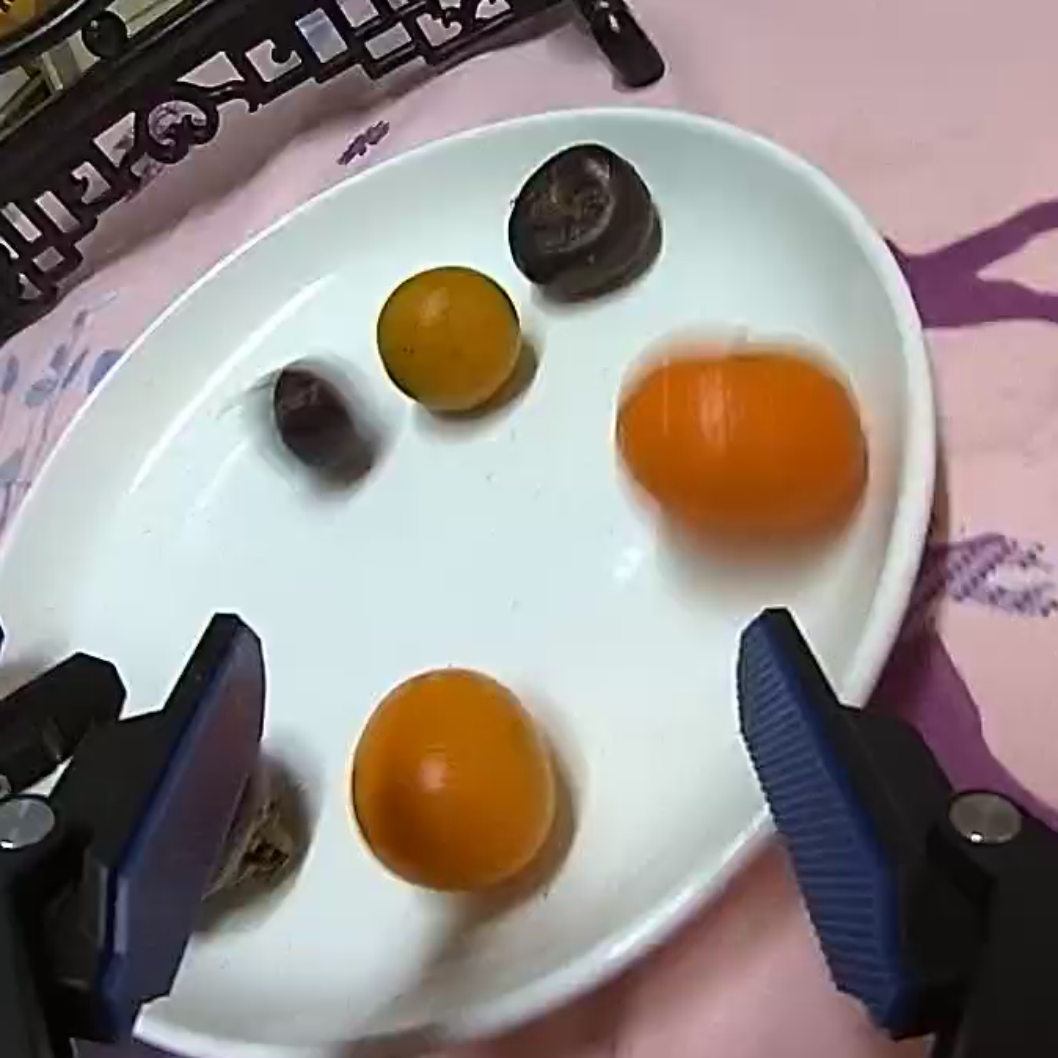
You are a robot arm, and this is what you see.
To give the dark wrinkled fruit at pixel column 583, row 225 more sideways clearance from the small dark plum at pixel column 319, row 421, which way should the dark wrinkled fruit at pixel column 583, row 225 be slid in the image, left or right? right
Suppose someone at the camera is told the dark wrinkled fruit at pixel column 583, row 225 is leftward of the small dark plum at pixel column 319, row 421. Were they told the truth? no
